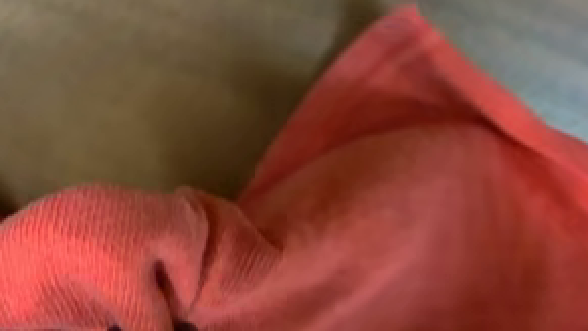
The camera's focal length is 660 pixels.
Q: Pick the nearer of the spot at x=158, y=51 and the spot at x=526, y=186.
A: spot at x=158, y=51
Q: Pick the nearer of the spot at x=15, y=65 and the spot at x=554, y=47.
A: spot at x=15, y=65
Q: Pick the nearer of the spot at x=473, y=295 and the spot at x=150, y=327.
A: spot at x=150, y=327
